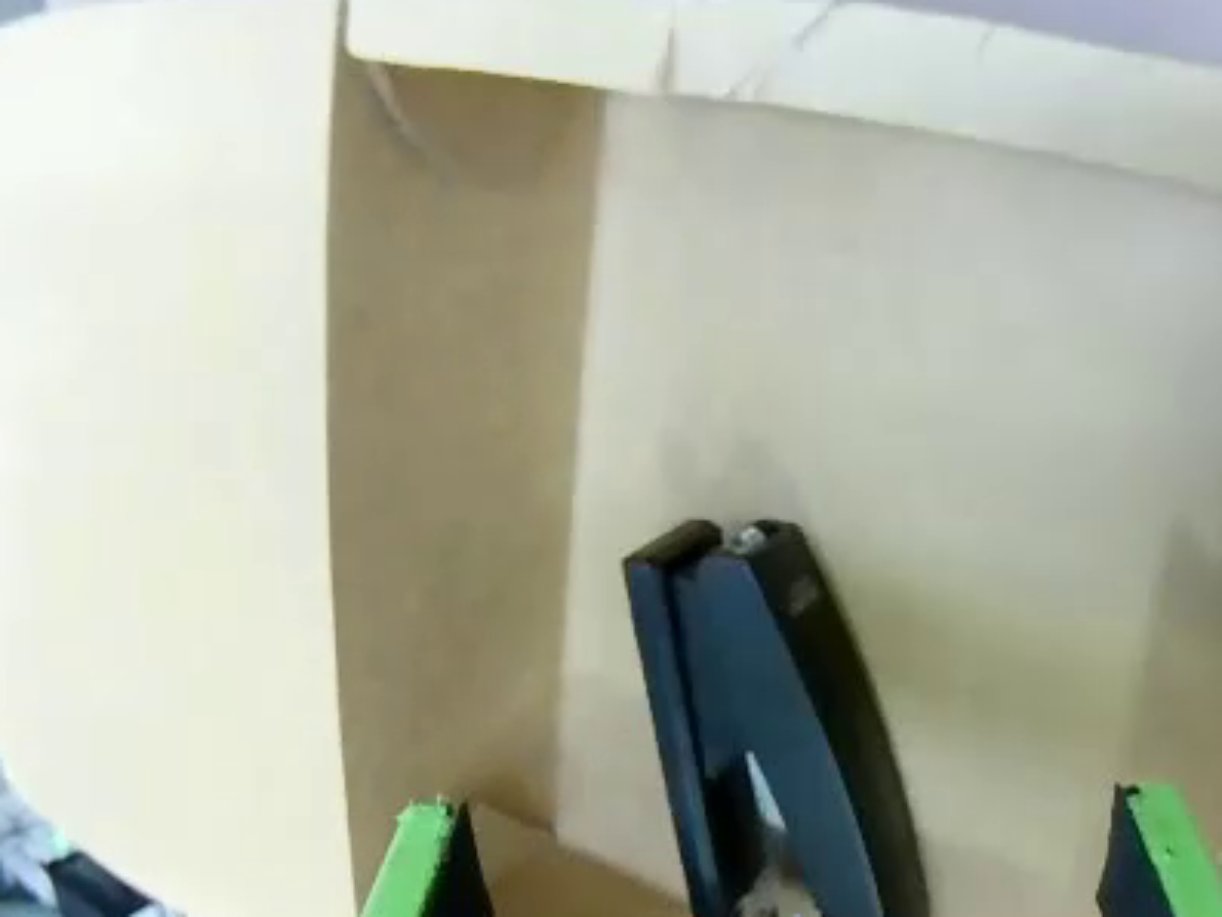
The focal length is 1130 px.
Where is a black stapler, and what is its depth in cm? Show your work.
Location: (777, 752)
Opposite edges: (664, 774), (884, 727)
Apparent size = sqrt((884 - 664)**2 + (774 - 727)**2) = 225 px
True size ~ 5.4 cm
Depth = focal length * true size / apparent size = 1130 * 5.4 / 225 = 27.1 cm
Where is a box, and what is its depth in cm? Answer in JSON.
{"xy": [118, 398], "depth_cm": 23.5}
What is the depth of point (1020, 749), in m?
0.255
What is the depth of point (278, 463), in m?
0.221
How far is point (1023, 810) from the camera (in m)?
0.259
